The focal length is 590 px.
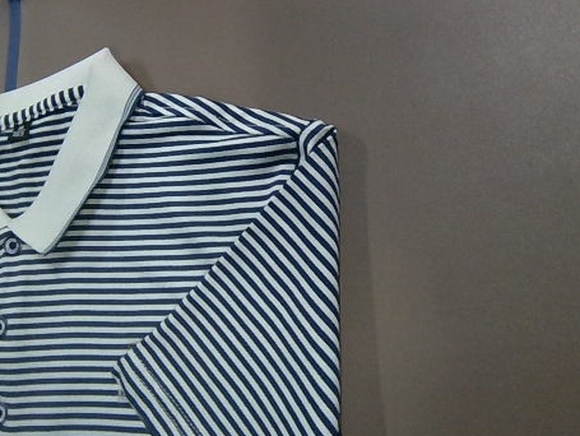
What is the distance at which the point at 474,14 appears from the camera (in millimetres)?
303

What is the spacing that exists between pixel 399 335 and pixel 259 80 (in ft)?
0.54

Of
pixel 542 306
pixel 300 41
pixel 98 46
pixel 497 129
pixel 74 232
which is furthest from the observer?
pixel 98 46

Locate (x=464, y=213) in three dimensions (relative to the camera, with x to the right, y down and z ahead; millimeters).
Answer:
(86, -2, 288)

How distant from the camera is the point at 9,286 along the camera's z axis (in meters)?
0.37

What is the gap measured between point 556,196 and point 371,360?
0.12 meters

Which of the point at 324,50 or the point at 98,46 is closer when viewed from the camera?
the point at 324,50

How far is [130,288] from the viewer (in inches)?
13.57

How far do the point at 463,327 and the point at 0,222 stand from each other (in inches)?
11.32

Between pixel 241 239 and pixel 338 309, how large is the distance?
0.07 m

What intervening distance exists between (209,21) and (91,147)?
10.7 centimetres

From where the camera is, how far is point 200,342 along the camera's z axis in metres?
0.32

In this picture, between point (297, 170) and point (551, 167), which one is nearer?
point (551, 167)

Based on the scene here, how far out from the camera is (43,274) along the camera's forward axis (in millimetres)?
366

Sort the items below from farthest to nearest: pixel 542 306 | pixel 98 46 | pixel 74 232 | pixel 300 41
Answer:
pixel 98 46
pixel 74 232
pixel 300 41
pixel 542 306

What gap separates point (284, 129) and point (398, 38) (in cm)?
8.0

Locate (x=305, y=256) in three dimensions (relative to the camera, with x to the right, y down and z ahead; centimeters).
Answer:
(0.8, 2.0, 30.7)

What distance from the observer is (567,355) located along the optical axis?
0.26m

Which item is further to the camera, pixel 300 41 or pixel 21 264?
pixel 21 264

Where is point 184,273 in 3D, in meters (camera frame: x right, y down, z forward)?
(-0.059, 0.031, 0.334)

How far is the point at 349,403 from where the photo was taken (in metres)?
0.29

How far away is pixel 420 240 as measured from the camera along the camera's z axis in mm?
294

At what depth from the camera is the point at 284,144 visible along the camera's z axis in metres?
0.32
